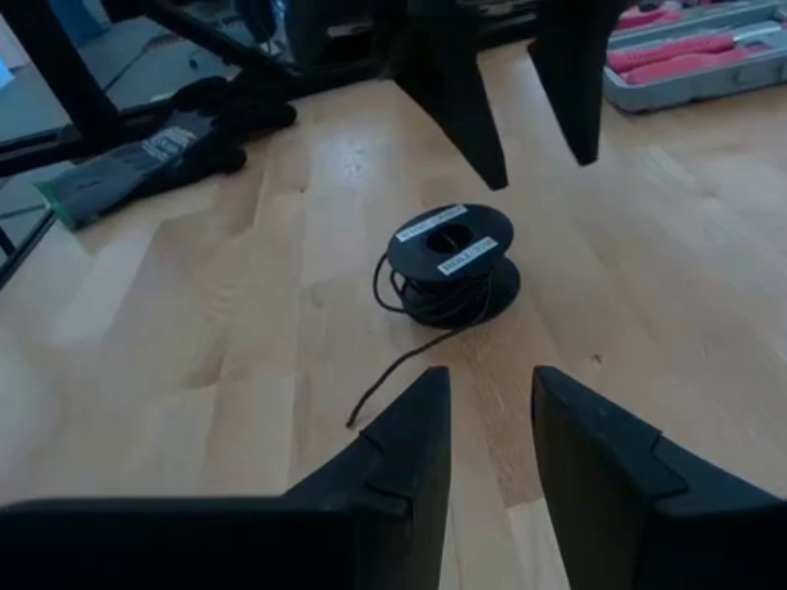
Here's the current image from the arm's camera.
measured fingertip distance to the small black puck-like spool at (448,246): 178 millimetres.
